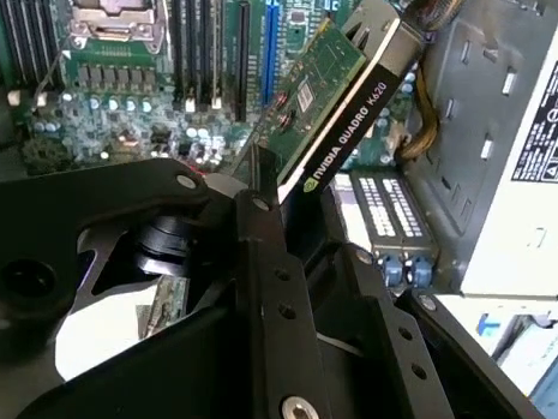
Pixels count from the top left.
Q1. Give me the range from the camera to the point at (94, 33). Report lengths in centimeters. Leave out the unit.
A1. 34.2

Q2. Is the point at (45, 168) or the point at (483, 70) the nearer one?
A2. point at (483, 70)

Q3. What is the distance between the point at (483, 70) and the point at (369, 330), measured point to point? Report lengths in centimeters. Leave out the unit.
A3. 24.2

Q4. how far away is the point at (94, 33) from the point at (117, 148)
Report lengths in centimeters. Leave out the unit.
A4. 9.4

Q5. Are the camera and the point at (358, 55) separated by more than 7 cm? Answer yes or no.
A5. yes

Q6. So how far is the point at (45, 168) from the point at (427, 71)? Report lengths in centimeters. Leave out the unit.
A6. 32.6

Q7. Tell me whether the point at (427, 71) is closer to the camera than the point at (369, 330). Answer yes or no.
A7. no

